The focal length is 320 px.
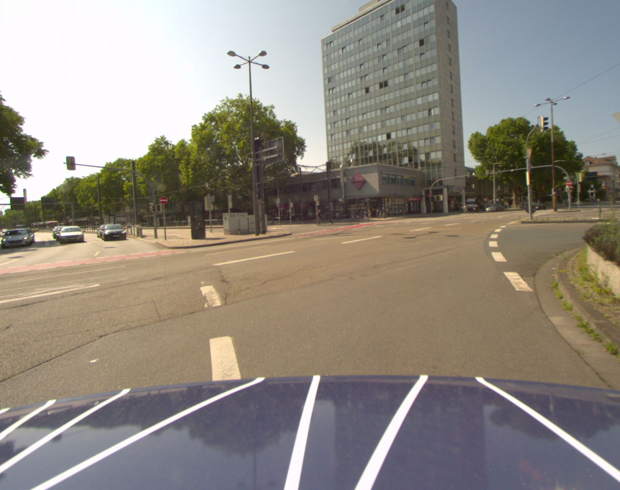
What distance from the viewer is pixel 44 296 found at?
7686 millimetres

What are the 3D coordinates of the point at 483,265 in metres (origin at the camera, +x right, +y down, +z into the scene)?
(4.62, 0.52, 8.36)

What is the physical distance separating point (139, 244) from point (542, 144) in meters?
78.8

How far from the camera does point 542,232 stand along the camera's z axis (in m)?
15.3

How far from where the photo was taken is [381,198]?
172 ft

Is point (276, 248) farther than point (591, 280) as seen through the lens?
Yes

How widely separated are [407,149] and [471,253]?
5721cm

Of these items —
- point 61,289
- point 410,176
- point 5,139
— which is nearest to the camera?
point 61,289

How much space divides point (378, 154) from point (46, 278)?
6436cm

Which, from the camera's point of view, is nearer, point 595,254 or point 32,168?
point 595,254

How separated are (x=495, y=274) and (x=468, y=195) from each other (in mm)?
78434

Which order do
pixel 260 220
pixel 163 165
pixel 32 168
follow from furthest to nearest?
pixel 163 165 > pixel 32 168 > pixel 260 220

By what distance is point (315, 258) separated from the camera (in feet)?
35.3

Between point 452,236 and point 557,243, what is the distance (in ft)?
14.7

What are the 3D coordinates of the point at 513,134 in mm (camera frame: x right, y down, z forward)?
(46678, -25138, 69352)

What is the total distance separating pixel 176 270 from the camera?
1014cm

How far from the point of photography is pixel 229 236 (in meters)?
24.5

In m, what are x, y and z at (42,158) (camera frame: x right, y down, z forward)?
(-33.12, -10.79, 39.44)

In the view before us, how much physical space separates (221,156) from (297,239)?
35.7m

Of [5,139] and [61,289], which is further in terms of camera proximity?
[5,139]

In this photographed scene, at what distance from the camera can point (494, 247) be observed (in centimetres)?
1144

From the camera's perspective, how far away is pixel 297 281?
299 inches

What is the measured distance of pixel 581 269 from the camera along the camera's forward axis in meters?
6.78
